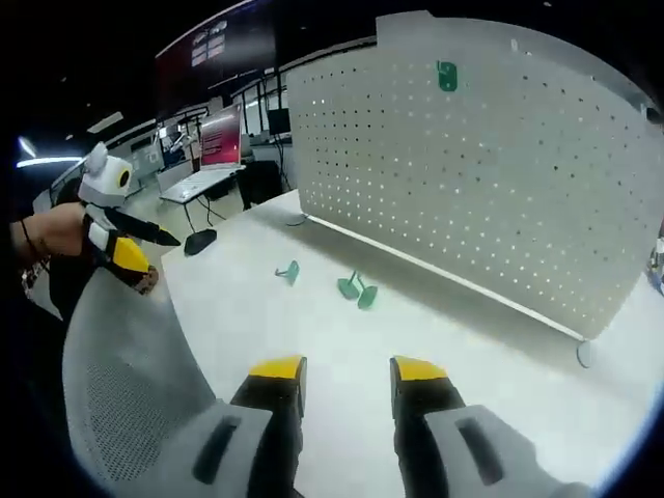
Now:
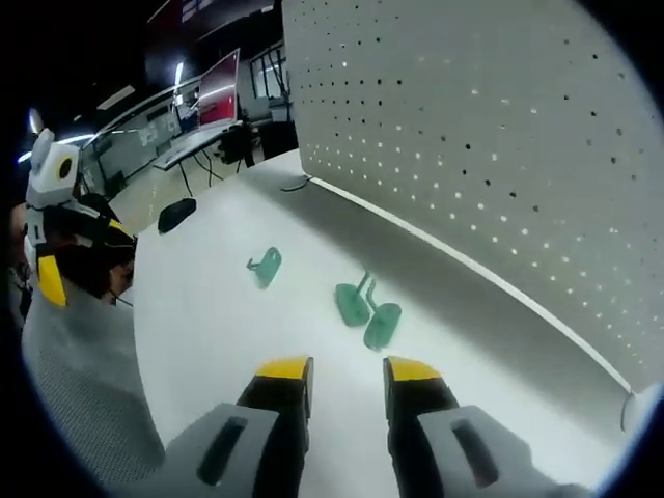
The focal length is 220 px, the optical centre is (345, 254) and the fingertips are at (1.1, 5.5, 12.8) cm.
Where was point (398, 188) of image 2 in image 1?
[380, 224]
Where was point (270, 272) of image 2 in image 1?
[293, 277]
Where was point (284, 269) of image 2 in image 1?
[302, 275]
